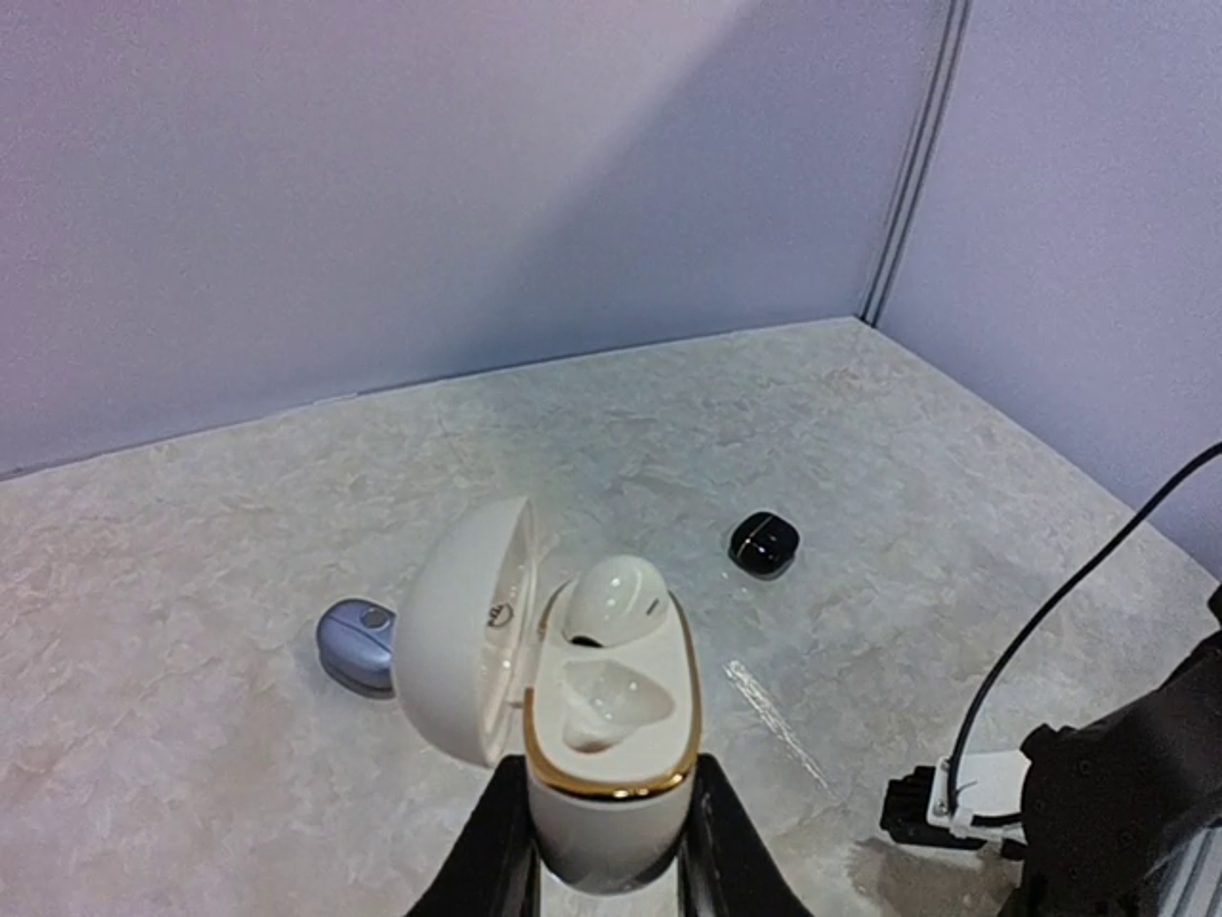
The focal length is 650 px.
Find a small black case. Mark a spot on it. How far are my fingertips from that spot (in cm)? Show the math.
Where the fingertips would meet: at (607, 787), depth: about 9.3 cm
Small black case: at (762, 545), depth: about 45.9 cm
Ahead = object depth - fingertip depth = 45.9 - 9.3 = 36.6 cm
Right of the fingertips: about 11.4 cm
Down from the fingertips: about 1.6 cm
Straight-line distance = sqrt(ahead^2 + right^2 + down^2) = sqrt(36.6^2 + 11.4^2 + 1.6^2) = 38.4 cm
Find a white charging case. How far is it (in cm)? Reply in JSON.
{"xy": [602, 765], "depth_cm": 6.9}
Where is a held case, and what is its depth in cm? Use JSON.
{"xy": [608, 831], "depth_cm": 6.9}
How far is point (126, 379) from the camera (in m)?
0.452
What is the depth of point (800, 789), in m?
0.323
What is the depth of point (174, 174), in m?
0.390
